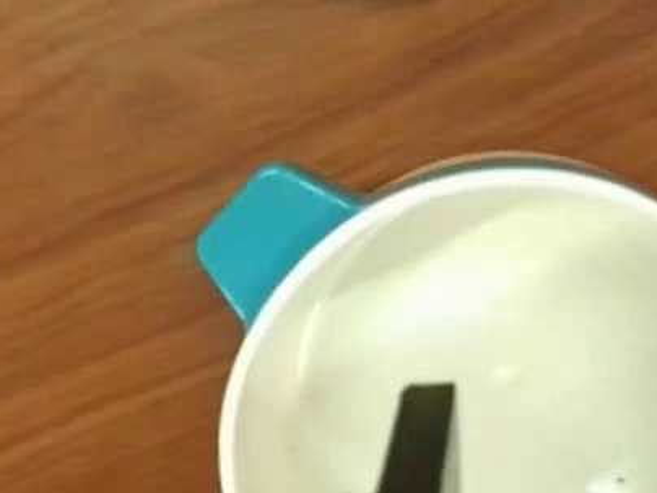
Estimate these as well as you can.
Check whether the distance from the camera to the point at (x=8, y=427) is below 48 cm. Yes
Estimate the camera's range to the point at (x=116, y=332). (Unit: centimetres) 33.3 cm
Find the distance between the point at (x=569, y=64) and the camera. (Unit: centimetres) 30.1 cm
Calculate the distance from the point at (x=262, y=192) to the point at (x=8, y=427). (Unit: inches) 3.9 in
